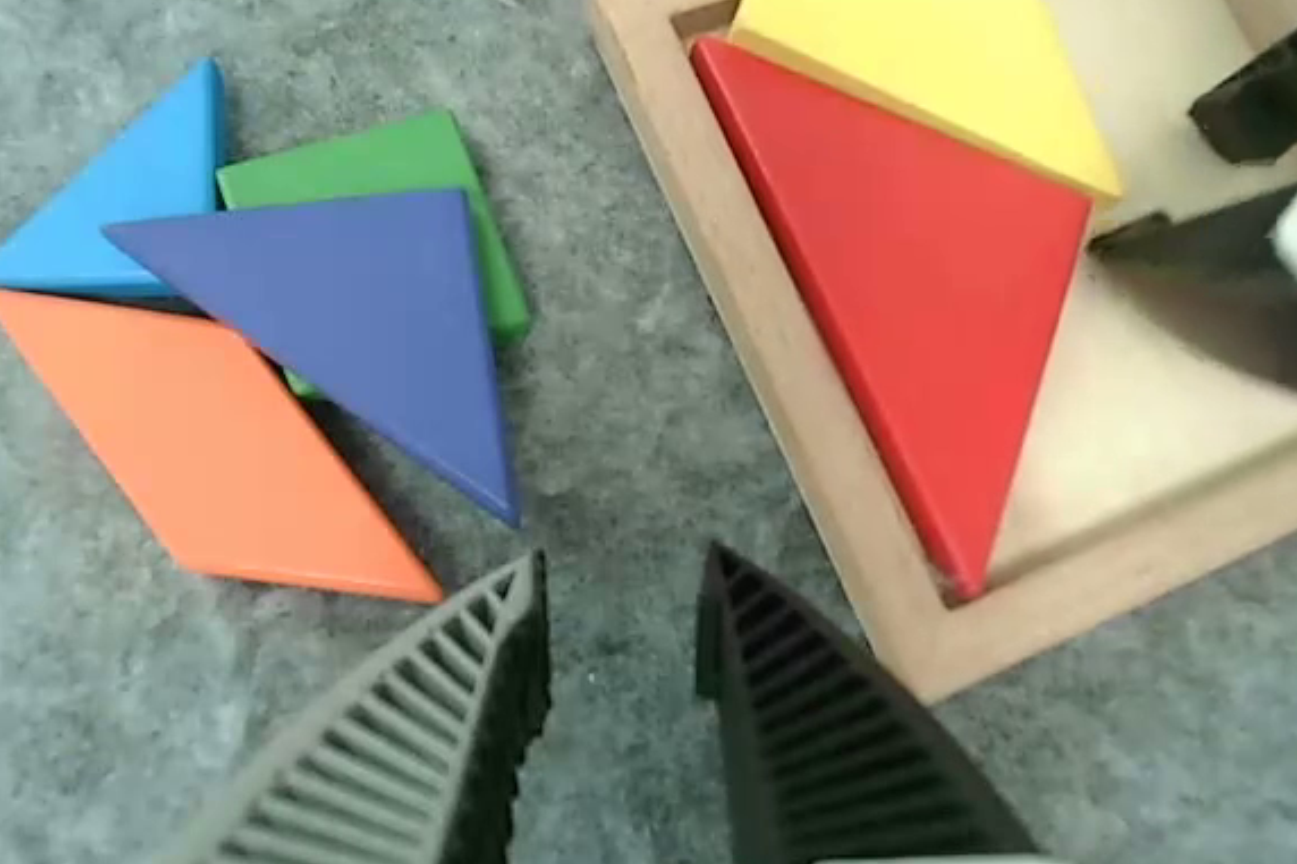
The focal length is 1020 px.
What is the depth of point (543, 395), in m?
0.146
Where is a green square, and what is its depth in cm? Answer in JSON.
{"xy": [411, 155], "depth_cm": 14.4}
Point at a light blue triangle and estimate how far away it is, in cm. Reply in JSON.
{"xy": [157, 171], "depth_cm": 13.9}
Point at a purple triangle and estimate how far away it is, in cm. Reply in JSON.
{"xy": [354, 291], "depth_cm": 13.5}
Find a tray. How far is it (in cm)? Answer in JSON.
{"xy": [1171, 466], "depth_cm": 15.6}
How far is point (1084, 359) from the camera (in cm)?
16.1
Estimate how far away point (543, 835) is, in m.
0.134
